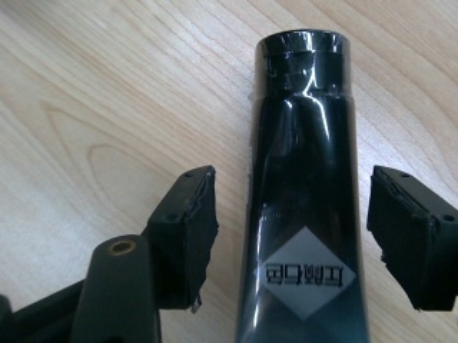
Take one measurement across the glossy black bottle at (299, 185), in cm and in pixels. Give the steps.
Actual span ≈ 3.5 cm
Edges: (249, 186), (356, 185)
Span in the image = √((356 − 249)² + (186 − 185)²) = 107 px
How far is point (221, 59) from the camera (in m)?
0.15
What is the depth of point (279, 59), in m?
0.11
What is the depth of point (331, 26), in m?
0.15
